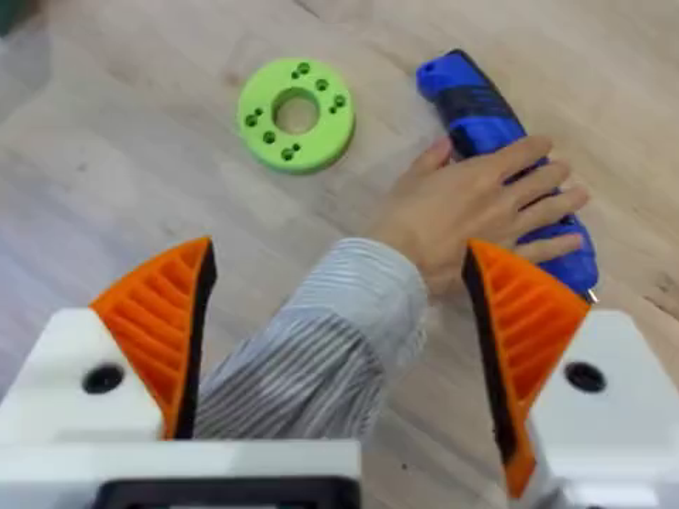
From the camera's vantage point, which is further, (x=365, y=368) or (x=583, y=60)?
(x=583, y=60)

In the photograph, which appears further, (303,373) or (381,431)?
(381,431)

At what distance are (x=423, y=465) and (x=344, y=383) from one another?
0.28 m

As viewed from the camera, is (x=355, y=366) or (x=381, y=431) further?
(x=381, y=431)

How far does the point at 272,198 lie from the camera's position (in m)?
0.46

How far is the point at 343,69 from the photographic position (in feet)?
1.36

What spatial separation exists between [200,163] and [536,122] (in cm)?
28.4

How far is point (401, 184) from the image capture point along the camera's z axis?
368mm

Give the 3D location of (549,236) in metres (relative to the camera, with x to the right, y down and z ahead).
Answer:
(0.144, -0.012, 0.357)

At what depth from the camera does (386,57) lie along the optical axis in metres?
0.41

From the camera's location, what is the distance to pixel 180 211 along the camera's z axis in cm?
48.1

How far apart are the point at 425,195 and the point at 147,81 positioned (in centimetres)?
28.3

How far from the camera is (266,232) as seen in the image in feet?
1.52

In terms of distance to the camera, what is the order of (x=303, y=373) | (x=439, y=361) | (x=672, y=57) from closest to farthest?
(x=303, y=373) → (x=672, y=57) → (x=439, y=361)

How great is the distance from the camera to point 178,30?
0.44m

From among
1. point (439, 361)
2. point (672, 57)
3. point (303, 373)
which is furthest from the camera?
point (439, 361)

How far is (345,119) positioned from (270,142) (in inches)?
2.61

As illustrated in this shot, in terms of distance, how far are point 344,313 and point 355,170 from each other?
20.8 cm

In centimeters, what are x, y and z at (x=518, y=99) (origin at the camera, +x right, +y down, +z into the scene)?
(13.4, -11.7, 39.0)

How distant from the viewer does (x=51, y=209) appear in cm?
49.9

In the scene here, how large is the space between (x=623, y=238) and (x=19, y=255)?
533mm

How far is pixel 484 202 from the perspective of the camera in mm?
335

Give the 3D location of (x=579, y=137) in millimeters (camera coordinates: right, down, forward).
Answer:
(178, -87, 386)
